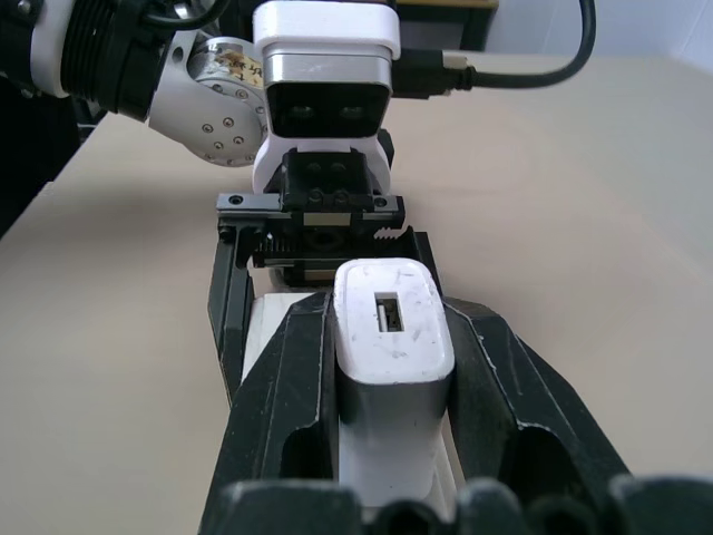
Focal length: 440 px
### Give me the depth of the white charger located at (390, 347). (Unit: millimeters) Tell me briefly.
About 83 mm.

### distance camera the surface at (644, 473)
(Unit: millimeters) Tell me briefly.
Maybe 160 mm.

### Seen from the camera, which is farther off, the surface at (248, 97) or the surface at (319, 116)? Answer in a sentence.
The farther one is the surface at (248, 97).

